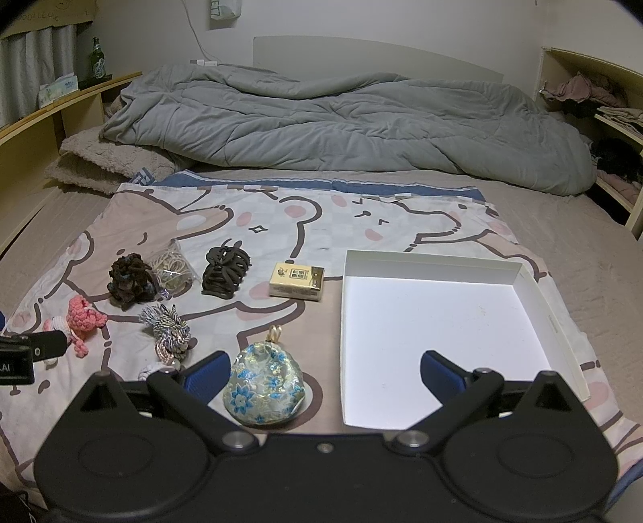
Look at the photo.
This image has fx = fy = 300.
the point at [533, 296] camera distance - 405 millimeters
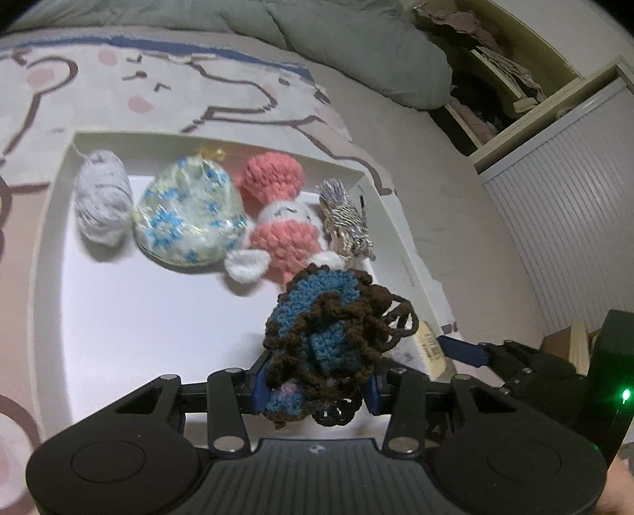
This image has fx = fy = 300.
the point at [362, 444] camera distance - 61 millimeters
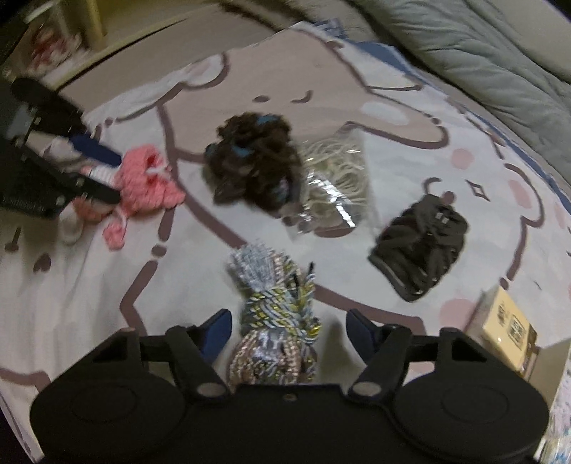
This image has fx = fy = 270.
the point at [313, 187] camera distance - 203 millimeters
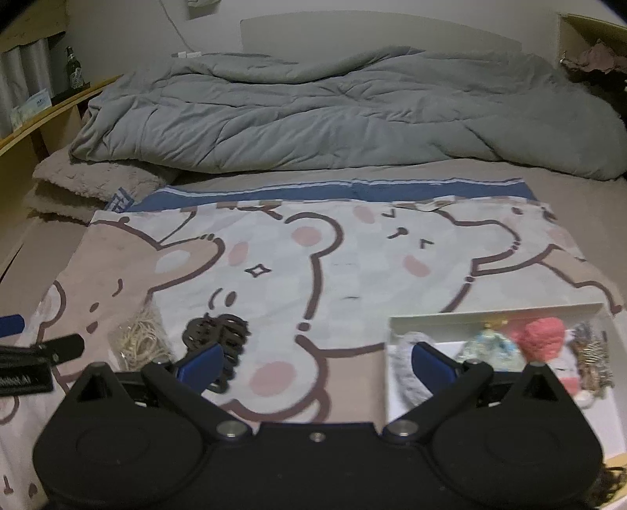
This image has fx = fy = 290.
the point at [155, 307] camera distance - 367 millimeters
